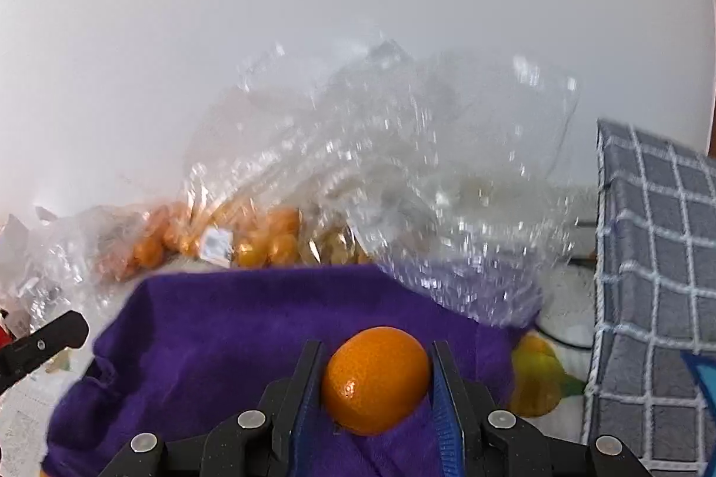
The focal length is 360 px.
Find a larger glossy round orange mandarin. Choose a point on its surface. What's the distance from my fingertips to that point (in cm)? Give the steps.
Where the fingertips would meet: at (379, 358), depth ~ 12.9 cm
Larger glossy round orange mandarin: at (377, 377), depth ~ 9.8 cm
Forward = object depth - fingertip depth = 9.8 - 12.9 = -3.1 cm
Right of the fingertips ~ -0.1 cm
Down from the fingertips ~ -0.4 cm
Straight-line distance = sqrt(forward**2 + right**2 + down**2) = sqrt((-3.1)**2 + (-0.1)**2 + (-0.4)**2) = 3.1 cm
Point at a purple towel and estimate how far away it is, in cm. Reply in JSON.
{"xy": [191, 353], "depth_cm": 27.5}
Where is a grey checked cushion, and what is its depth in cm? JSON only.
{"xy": [658, 236], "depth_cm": 20.8}
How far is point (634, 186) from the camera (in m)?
0.23
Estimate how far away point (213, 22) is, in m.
0.32
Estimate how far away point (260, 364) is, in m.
0.26
